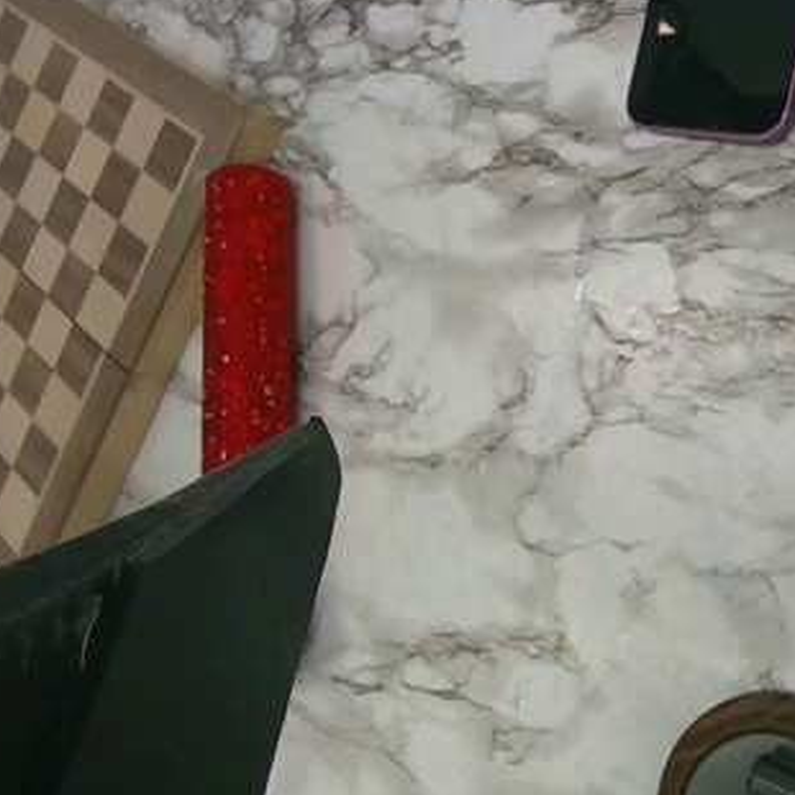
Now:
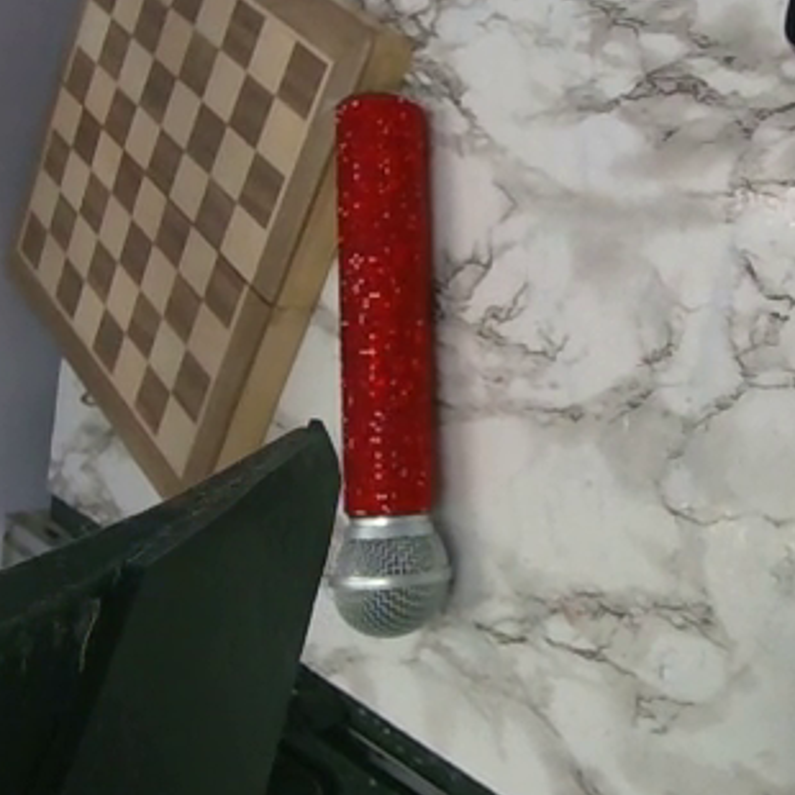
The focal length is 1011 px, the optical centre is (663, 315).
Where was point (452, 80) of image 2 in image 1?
[320, 156]
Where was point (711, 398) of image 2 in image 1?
[563, 437]
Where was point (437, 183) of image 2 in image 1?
[302, 251]
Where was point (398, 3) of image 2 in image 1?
[269, 86]
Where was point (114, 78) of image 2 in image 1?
out of view
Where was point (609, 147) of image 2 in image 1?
[469, 213]
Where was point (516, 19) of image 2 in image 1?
[383, 100]
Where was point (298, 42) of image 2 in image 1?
[168, 119]
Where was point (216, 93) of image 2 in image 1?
[79, 168]
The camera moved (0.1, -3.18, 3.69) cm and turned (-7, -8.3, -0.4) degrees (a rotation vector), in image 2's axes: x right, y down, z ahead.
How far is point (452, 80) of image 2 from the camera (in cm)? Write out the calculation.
In image 1: (320, 156)
Lens distortion: small
Corrected for the turn = (320, 156) rotated by (7, 8.3, 0.4) degrees = (472, 33)
Parallax in y = 33 - 80 = -47 px
Pixels from centre = 33 - 315 = -282 px
Depth = (focal length * move down - pixels from centre * move ahead) / parallax = (1011 * (-3.18) - (-282) * 3.69) / (-47) = (-3214.98 - (-1040.58)) / (-47) = -2174.4 / (-47) = 46.3 cm
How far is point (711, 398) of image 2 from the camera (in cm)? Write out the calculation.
In image 1: (563, 437)
Lens distortion: small
Corrected for the turn = (563, 437) rotated by (7, 8.3, 0.4) degrees = (710, 312)
Parallax in y = 312 - 398 = -86 px
Pixels from centre = 312 - 315 = -3 px
Depth = (focal length * move down - pixels from centre * move ahead) / parallax = (1011 * (-3.18) - (-3) * 3.69) / (-86) = (-3214.98 - (-11.07)) / (-86) = -3203.91 / (-86) = 37.3 cm
